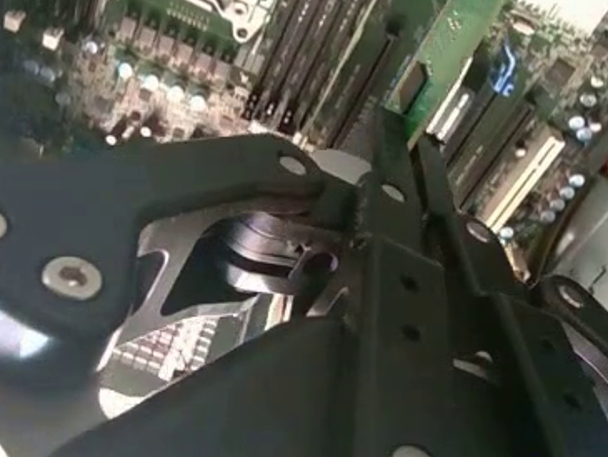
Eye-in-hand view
<question>What's the depth of the point at x=75, y=249 in this frame?
A. 0.02 m
B. 0.08 m
C. 0.04 m</question>
<answer>B</answer>
<question>How far is the point at x=75, y=249 from the point at x=567, y=319?
A. 0.33 m
B. 0.08 m
C. 0.64 m
D. 0.16 m</question>
<answer>B</answer>
<question>How far does the point at x=292, y=89 sit from the point at x=142, y=139?
A. 0.10 m
B. 0.23 m
C. 0.15 m</question>
<answer>A</answer>
<question>Tell me if the point at x=140, y=152 is farther away than the point at x=7, y=239.
A. No
B. Yes</question>
<answer>B</answer>
